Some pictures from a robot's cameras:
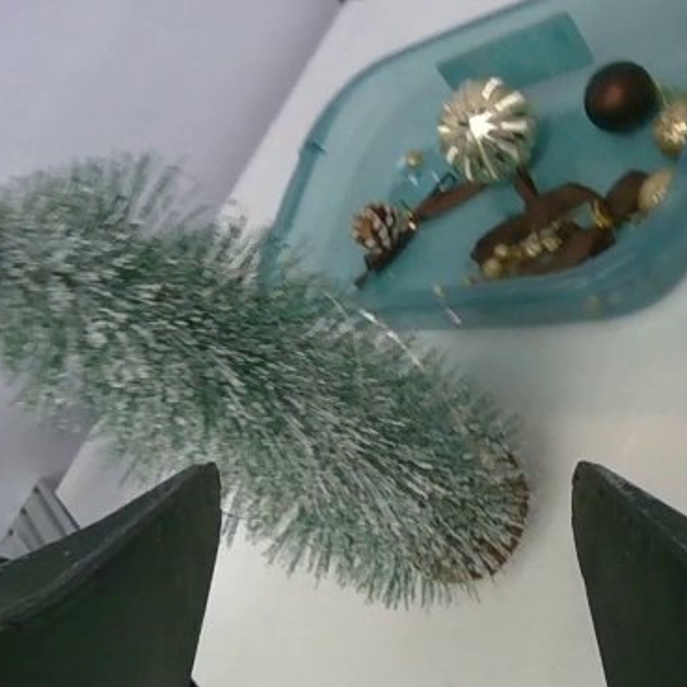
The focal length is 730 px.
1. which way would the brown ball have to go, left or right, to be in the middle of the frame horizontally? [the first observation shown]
Left
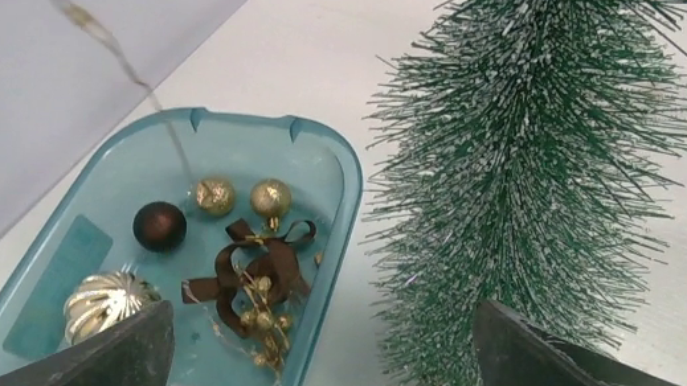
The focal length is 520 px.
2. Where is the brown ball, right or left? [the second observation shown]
Left
